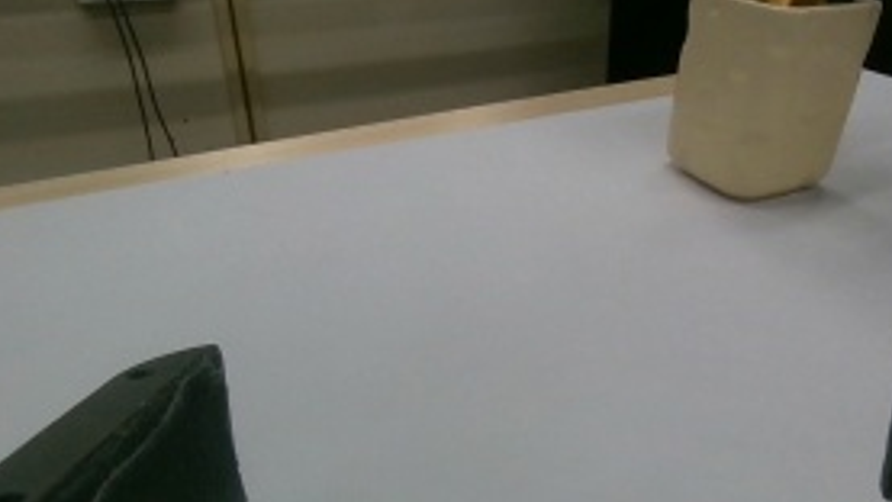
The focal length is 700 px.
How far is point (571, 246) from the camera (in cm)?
36.6
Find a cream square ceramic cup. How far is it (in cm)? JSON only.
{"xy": [771, 62], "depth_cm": 36.5}
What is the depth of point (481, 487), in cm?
23.1
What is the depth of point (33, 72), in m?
1.23
